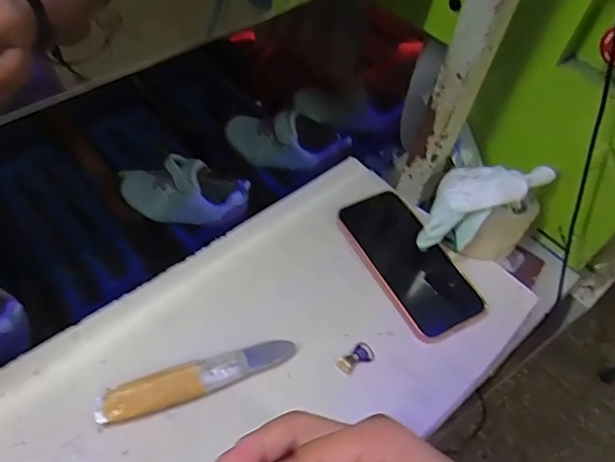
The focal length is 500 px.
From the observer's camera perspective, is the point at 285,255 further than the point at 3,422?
Yes

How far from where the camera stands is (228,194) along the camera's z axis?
57.7 cm

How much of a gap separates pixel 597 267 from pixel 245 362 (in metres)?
0.431

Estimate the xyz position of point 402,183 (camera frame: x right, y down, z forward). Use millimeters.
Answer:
(105, -53, 565)

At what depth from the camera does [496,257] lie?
543 mm

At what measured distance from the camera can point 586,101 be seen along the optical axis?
1.487ft

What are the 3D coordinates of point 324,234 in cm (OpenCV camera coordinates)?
(1.8, 0.3, 52.9)

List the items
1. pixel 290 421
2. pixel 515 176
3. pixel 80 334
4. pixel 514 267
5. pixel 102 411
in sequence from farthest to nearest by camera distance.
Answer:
pixel 514 267 → pixel 515 176 → pixel 80 334 → pixel 102 411 → pixel 290 421

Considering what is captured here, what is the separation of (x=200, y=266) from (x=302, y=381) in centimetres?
14.8

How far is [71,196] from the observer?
63.4cm

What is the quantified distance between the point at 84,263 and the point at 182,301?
0.167 metres

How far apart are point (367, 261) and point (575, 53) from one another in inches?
10.58

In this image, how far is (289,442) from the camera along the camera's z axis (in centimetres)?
27.8

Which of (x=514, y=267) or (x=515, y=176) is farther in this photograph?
(x=514, y=267)

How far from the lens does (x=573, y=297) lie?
596mm

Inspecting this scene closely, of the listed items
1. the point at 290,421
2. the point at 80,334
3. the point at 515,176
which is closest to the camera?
the point at 290,421

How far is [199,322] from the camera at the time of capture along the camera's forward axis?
0.455 metres

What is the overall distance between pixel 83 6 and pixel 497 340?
684 mm

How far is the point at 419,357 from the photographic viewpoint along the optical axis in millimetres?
469

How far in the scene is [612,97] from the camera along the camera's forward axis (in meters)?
0.441

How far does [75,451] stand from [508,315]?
0.403 meters

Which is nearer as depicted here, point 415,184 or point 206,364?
point 206,364

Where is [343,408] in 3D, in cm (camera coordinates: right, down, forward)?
(3.0, 15.1, 43.8)
